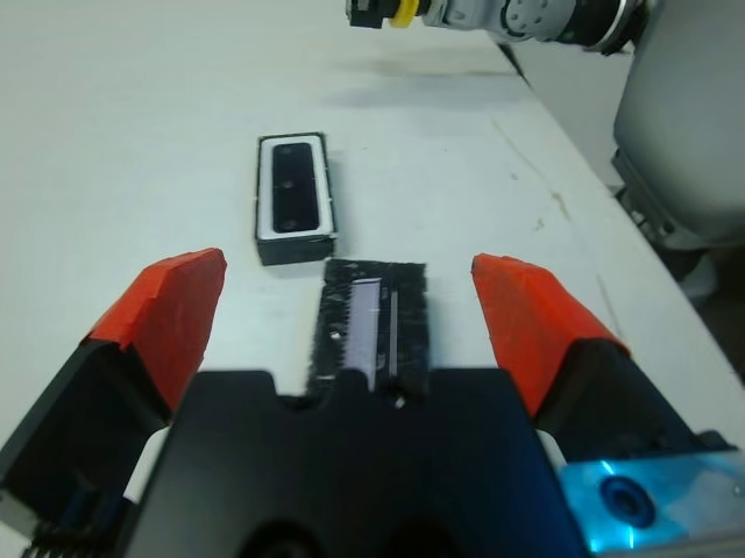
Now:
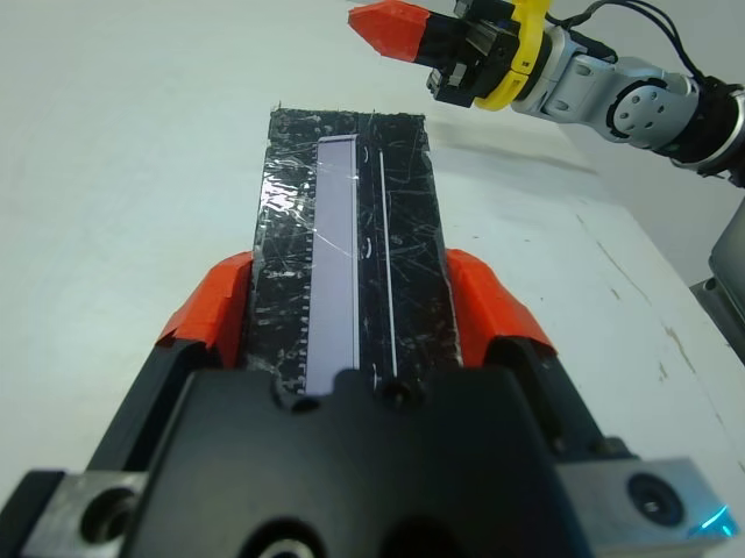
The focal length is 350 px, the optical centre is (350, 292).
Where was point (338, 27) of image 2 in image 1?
out of view
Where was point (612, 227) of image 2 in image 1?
[524, 121]
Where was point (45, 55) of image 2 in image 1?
[42, 82]
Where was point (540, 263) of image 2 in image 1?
[454, 164]
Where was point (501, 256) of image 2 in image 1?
[421, 166]
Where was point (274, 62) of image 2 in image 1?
[227, 38]
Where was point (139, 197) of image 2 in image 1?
[146, 180]
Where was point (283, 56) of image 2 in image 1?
[234, 30]
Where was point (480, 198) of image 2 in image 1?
[409, 122]
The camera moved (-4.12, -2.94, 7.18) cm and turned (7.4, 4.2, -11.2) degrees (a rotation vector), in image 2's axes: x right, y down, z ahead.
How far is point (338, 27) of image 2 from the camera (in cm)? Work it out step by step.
In image 1: out of view, so can't triangulate
Depth by eye ≈ 50.3 cm
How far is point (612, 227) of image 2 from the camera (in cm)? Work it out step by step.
In image 1: (524, 121)
Lens distortion: small
With the camera's turn undone = (524, 121) rotated by (-7.4, -4.2, 11.2) degrees = (509, 209)
Disparity in x = 509 - 612 = -103 px
Pixels from centre = 509 - 350 = 159 px
Depth = (focal length × move right - pixels from centre × move ahead) / disparity = (350 × (-4.12) - 159 × 7.18) / (-103) = (-1442 - 1141.62) / (-103) = -2583.62 / (-103) = 25.1 cm
